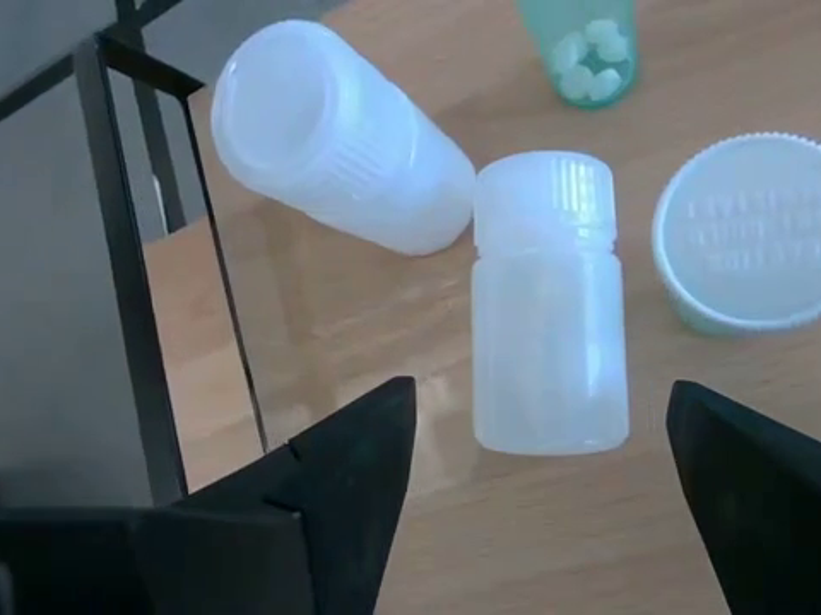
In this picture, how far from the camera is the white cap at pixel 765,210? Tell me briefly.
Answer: Estimated at 7 cm.
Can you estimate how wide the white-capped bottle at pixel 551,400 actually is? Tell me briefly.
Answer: Close to 3 cm.
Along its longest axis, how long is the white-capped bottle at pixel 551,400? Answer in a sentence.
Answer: That's around 6 cm.
